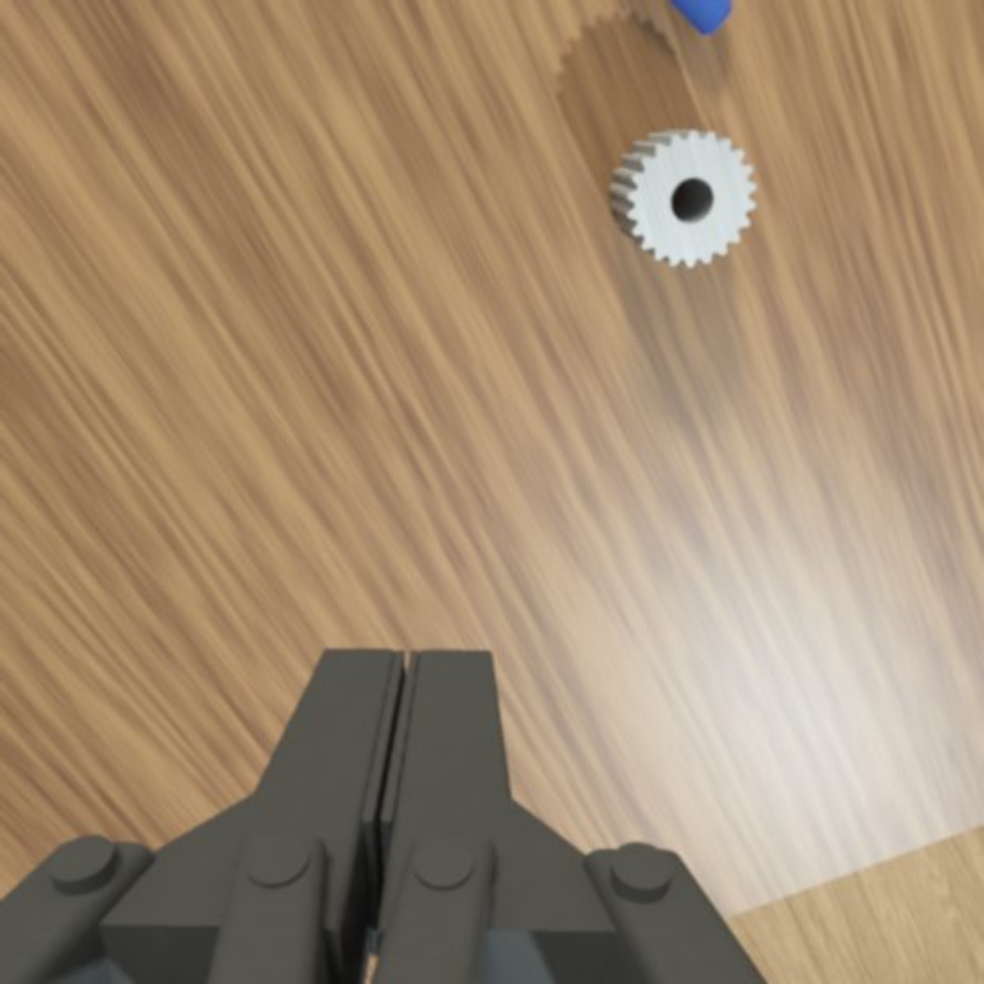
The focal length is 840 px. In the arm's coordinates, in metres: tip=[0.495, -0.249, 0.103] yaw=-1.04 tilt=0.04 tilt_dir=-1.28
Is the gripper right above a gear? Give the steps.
Gear: pixel (700, 204)
Where the gripper would land: (436, 421)
Gap right in the picture ≈ 0.054 m
Gap up in the picture ≈ 0.051 m
Picture right, in the arm's axes = (cos(yaw), sin(yaw)) = (cos(-1.04), sin(-1.04)) = (0.506, -0.862)
Picture up, in the arm's axes = (-sin(yaw), cos(yaw)) = (0.862, 0.506)
Move = gap right × picture right + gap up × picture up = 0.054 × (0.506, -0.862) + 0.051 × (0.862, 0.506) = (0.071, -0.021) m
Target = tip + move = (0.495, -0.249) + (0.071, -0.021) = (0.566, -0.270) m
Length of the move = √(0.071² + (-0.021)²) = 0.074 m
Lined up (within 0.02 m)? 0.074 ≥ 0.02, so no
